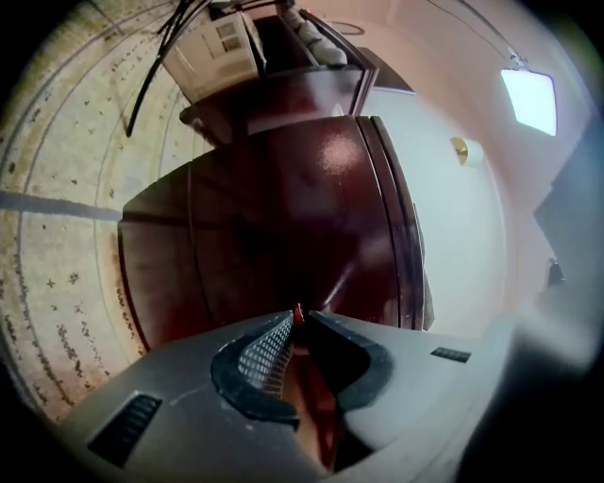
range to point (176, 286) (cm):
13.6
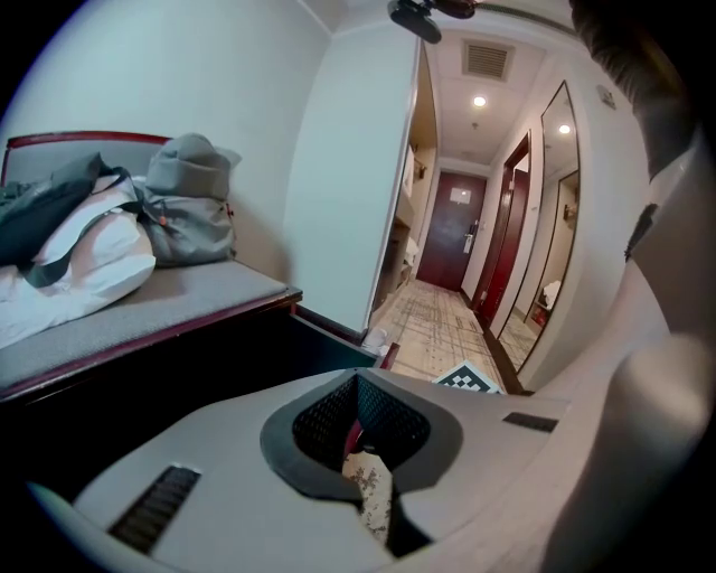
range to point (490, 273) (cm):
172.3
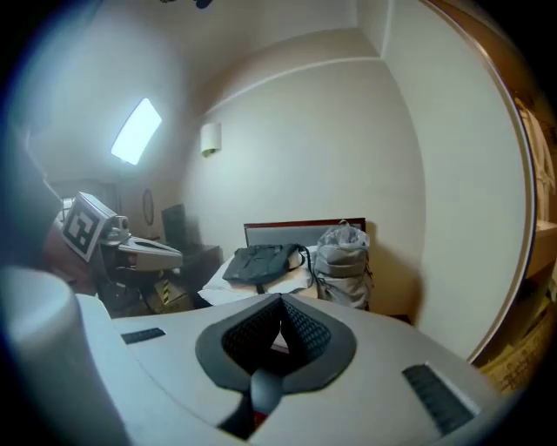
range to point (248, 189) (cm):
102.4
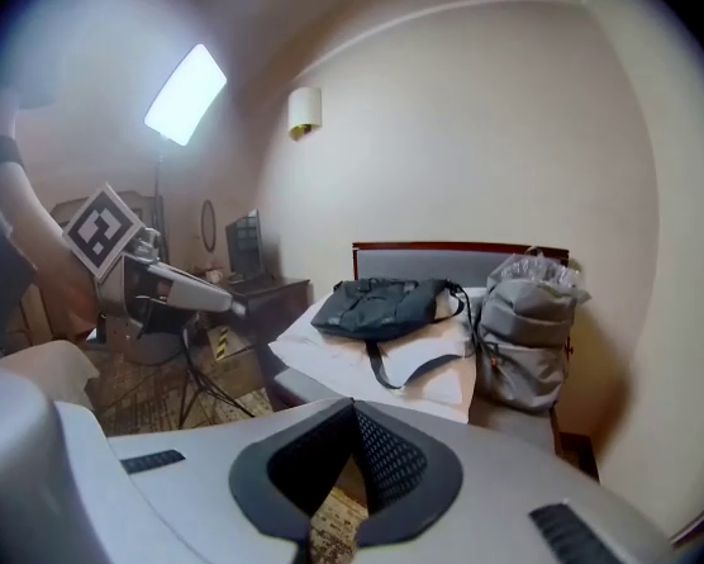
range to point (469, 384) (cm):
37.4
